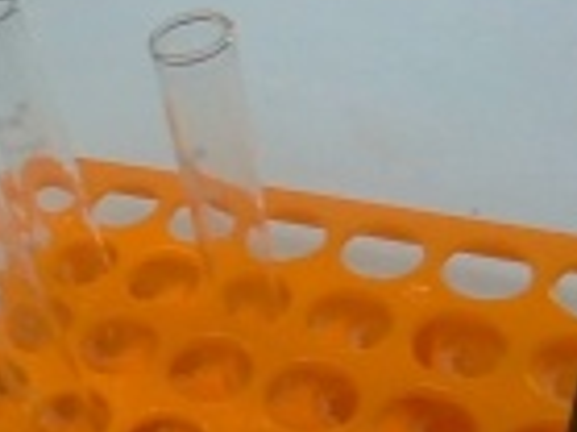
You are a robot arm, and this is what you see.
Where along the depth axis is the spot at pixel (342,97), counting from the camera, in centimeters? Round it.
35 cm
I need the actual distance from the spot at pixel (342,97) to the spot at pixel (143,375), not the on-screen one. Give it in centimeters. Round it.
19 cm
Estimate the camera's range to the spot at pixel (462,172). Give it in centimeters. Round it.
31 cm
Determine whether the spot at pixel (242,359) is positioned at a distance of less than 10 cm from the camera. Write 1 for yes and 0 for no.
0
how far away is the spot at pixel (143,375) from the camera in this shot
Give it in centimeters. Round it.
19 cm
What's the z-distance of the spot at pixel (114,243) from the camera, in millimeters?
225 mm
